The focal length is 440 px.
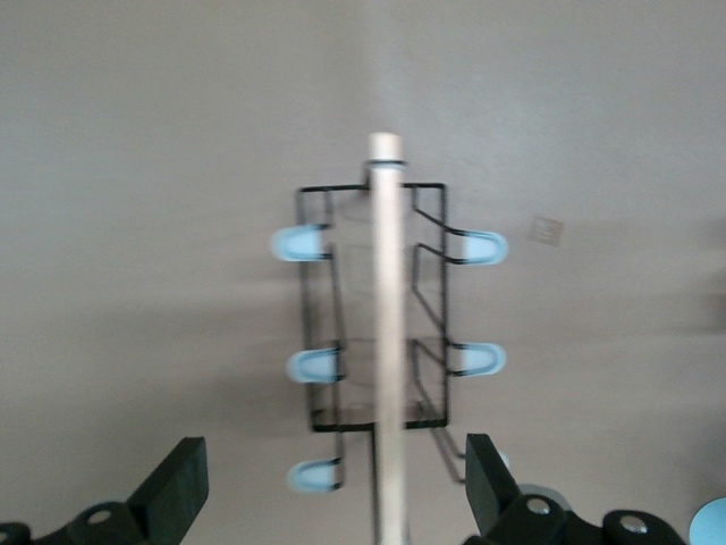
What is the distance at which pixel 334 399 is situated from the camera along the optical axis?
41.6 cm

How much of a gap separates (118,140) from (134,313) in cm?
15.6

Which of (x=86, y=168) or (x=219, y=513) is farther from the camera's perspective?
(x=219, y=513)

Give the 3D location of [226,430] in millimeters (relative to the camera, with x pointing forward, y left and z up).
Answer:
(422, 135, -148)

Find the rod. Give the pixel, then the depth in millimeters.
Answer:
[386,342], 235 millimeters

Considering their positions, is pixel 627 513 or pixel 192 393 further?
pixel 192 393

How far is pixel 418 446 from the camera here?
42.7 cm

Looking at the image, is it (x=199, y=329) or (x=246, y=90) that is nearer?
(x=246, y=90)

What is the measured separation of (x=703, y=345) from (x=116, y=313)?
0.56 metres

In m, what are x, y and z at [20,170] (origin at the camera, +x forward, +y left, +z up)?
(0.387, 0.307, 0.095)

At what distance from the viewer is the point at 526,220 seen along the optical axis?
15.71 inches

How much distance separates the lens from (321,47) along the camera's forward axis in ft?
1.24

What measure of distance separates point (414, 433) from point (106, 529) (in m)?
0.36

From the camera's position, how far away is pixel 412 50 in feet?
1.24

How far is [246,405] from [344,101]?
0.29 m

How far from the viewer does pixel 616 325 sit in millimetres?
413

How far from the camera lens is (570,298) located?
40.9 centimetres

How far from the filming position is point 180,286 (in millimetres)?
403
